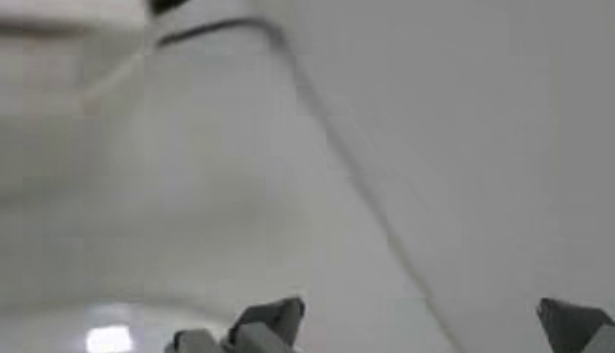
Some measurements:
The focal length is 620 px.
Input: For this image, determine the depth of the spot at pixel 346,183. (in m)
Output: 0.459 metres
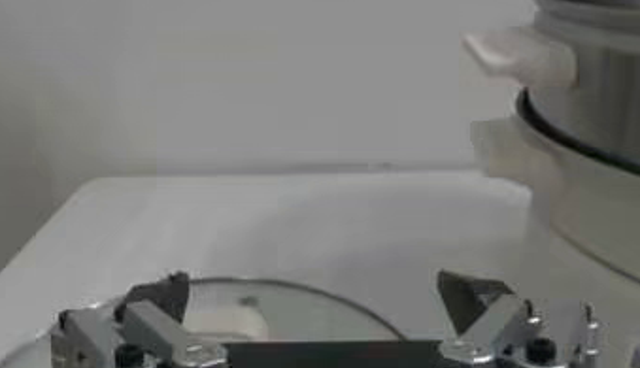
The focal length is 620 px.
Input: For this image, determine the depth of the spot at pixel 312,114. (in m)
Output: 0.667 metres
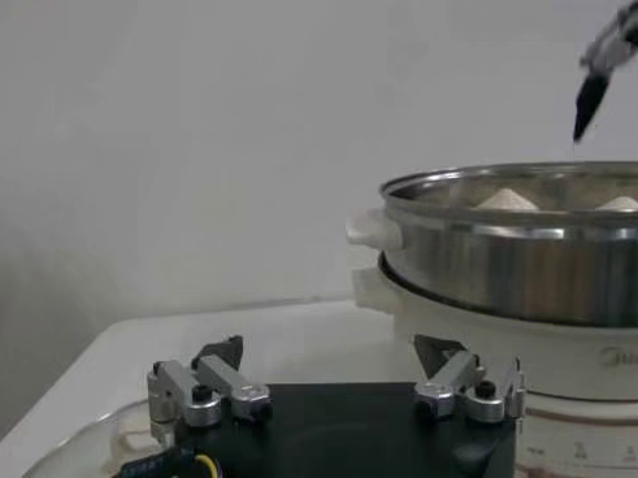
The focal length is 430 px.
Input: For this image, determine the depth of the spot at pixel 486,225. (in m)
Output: 0.276 metres
